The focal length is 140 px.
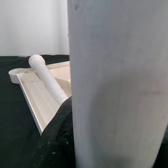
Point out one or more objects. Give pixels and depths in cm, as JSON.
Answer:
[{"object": "leg", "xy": [122, 88], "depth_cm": 5.2}]

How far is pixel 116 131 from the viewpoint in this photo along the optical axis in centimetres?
5.9

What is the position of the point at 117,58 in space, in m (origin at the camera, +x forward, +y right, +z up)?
(0.048, 0.012, 0.009)

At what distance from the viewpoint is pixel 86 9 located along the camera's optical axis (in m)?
0.046

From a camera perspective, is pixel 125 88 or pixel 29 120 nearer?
pixel 125 88

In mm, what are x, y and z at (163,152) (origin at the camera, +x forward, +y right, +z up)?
(60, 35, -31)

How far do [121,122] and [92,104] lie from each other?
0.046ft

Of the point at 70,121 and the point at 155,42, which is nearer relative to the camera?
the point at 155,42

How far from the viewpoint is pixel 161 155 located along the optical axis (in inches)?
2.38

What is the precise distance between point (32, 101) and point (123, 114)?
13.52 inches

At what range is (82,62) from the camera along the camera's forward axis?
2.14 inches

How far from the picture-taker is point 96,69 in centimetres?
5.2

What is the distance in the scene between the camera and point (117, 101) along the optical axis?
0.054 meters

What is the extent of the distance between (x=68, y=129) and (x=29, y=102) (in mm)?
297

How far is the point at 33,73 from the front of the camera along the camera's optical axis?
0.455 m

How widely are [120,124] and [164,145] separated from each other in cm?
2.4

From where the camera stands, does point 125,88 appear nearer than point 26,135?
Yes

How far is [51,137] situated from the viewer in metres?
0.061
